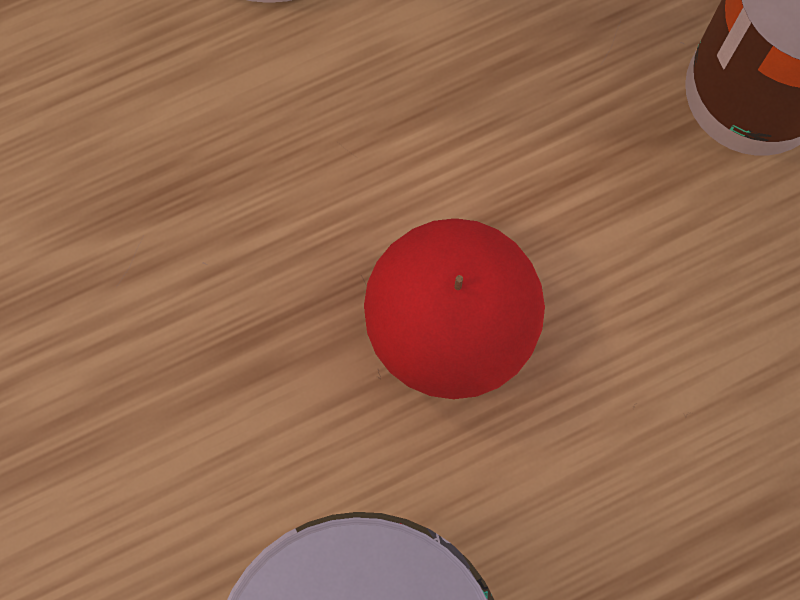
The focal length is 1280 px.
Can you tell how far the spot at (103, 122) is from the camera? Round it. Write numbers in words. twenty inches
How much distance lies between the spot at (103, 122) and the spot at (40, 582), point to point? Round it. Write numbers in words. seven inches
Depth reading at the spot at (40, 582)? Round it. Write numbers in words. nineteen inches
